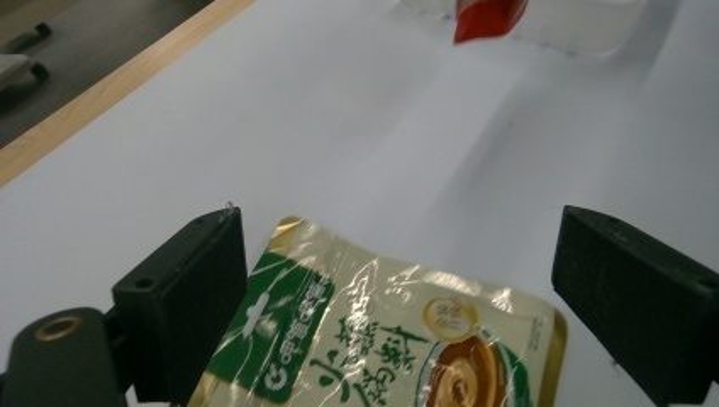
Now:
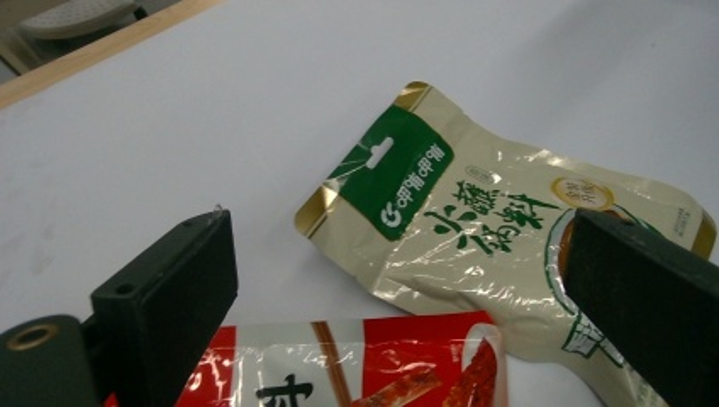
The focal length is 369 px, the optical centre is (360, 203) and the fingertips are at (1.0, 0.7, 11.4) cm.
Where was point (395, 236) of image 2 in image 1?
[283, 398]
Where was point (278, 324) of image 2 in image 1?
out of view
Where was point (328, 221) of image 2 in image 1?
out of view
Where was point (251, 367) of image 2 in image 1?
out of view
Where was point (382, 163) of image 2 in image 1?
[259, 324]
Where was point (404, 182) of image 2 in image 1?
[286, 334]
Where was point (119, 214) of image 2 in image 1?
out of view
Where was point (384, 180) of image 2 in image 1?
[263, 341]
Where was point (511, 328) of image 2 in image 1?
out of view
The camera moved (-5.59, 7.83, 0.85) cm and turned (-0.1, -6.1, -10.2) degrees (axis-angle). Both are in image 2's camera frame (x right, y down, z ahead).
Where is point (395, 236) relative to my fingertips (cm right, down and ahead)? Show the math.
Match in image 1: (283, 398)
Lens distortion: small
Without the rotation = (283, 398) rotated by (0.1, 6.1, 10.2) degrees = (291, 380)
Shift in y = 380 - 236 = 144 px
Pixels from centre = 380 - 203 = 177 px
Depth = (focal length · move down - pixels from centre · move ahead) / shift = (369 · 7.83 - 177 · 0.85) / 144 = (2889.27 - 150.45) / 144 = 2738.82 / 144 = 19.0 cm
Right of the camera = (x - centre x) · depth / focal length = (395 - 360) · 19.0 / 369 = 1.8 cm
Down from the camera = (y - centre y) · depth / focal length = (236 - 203) · 19.0 / 369 = 1.7 cm
Offset = (right, down, depth) - fingertips = (1.8, 1.7, 19.0) - (1.0, 0.7, 11.4) = (0.8, 1.0, 7.6) cm
Would the fingertips close on that exact spot? no
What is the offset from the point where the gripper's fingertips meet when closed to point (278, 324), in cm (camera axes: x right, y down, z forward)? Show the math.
Match in image 1: out of view, so can't triangulate
Depth ≈ 16.5 cm
Right of the camera = (x - centre x) · depth / focal length = (278 - 360) · 16.5 / 369 = -3.7 cm
Down from the camera = (y - centre y) · depth / focal length = (324 - 203) · 16.5 / 369 = 5.4 cm
Offset = (right, down, depth) - fingertips = (-3.7, 5.4, 16.5) - (1.0, 0.7, 11.4) = (-4.7, 4.7, 5.1) cm
Would the fingertips close on that exact spot? no
